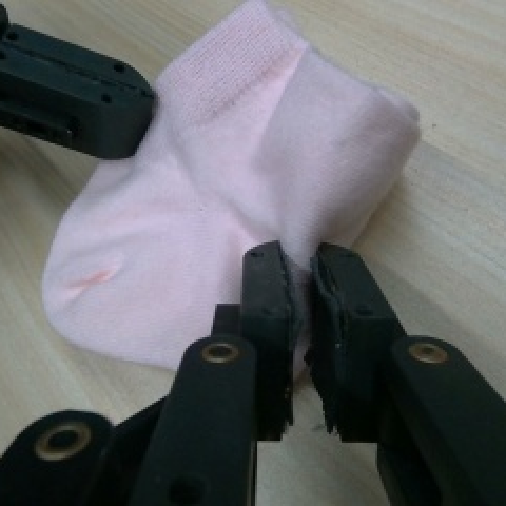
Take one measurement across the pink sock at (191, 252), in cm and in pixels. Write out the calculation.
Real span ≈ 7.7 cm
Endpoints: (120, 356), (324, 62)
Span in the image = √((324 - 120)² + (356 - 62)²) = 358 px
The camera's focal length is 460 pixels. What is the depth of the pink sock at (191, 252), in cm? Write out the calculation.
Distance from the camera = focal length · real span / span in the image = 460 · 7.7 / 358 = 9.9 cm
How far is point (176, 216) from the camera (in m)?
0.106
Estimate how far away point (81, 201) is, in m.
0.125
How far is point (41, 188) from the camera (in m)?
0.160
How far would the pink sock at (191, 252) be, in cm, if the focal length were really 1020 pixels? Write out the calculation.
Distance from the camera = focal length · real span / span in the image = 1020 · 7.7 / 358 = 21.9 cm
